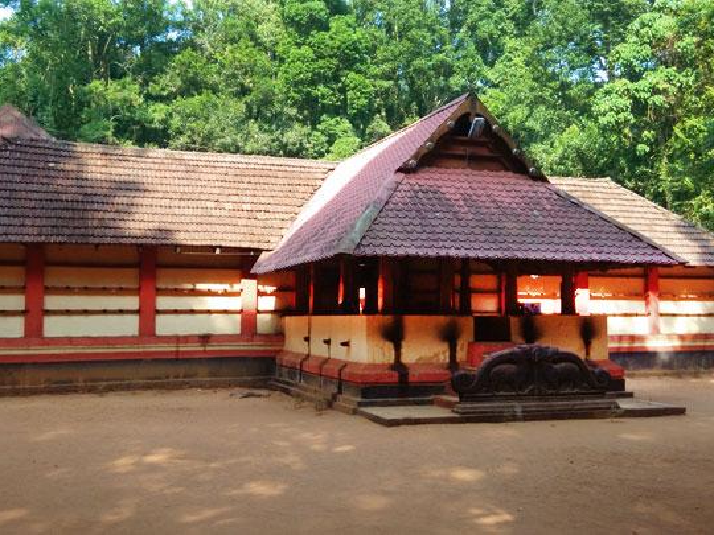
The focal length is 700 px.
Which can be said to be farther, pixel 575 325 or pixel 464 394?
pixel 575 325

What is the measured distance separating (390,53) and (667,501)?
128ft

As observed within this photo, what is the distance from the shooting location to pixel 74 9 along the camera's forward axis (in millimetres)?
38788

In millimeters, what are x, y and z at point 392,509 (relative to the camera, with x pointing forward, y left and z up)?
(5409, -268, -1864)

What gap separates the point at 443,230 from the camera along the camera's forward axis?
1097 cm

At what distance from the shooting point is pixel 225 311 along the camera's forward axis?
14.8 metres

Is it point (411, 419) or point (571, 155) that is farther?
point (571, 155)

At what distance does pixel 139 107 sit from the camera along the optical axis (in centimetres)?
3529

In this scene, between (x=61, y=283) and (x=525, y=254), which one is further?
(x=61, y=283)

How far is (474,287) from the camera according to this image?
15.4 metres

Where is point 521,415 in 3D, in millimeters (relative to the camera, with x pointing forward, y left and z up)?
(9973, -2312, -2085)

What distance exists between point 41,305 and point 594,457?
10663mm

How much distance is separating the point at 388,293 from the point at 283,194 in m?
6.07

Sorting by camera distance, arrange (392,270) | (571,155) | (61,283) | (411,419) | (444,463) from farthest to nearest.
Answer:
(571,155) > (61,283) > (392,270) > (411,419) > (444,463)

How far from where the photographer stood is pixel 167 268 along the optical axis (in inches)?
571

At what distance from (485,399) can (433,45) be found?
1498 inches

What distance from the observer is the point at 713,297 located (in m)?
18.0

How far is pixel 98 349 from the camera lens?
45.2ft

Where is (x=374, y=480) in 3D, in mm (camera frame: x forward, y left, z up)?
(6343, -159, -1925)

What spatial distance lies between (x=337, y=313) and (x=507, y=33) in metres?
38.8

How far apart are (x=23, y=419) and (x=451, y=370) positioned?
6.53 metres

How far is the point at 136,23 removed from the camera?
41697 millimetres

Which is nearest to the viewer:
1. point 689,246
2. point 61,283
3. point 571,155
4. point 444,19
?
point 61,283
